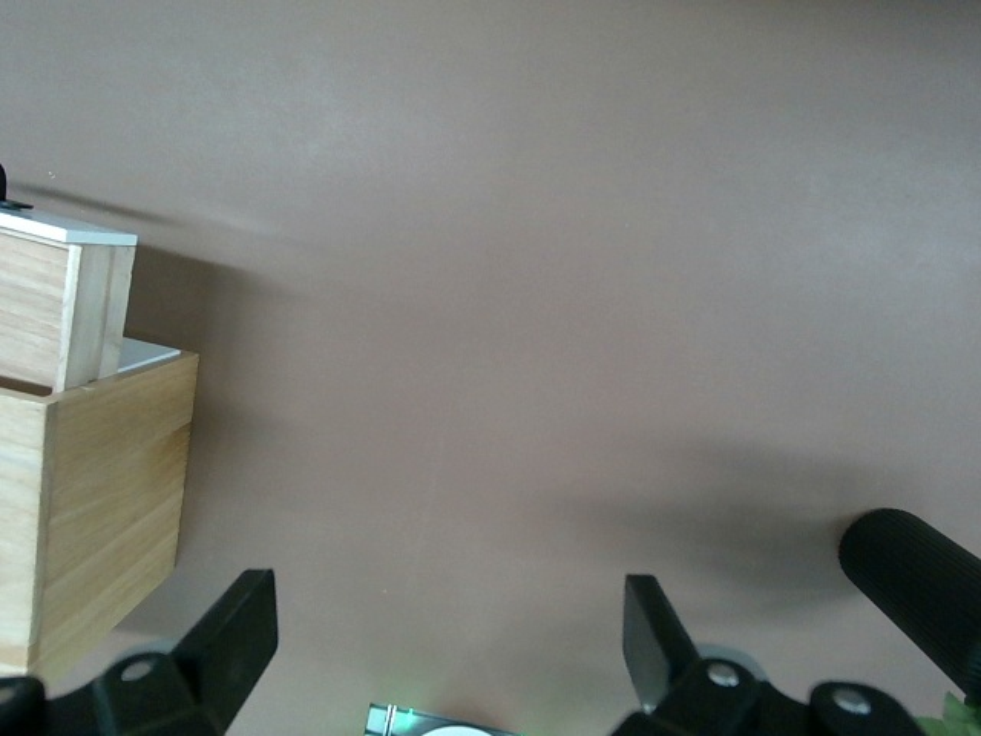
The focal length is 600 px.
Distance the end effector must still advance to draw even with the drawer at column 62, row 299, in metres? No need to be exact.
0.27
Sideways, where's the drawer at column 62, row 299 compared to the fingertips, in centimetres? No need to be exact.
30 left
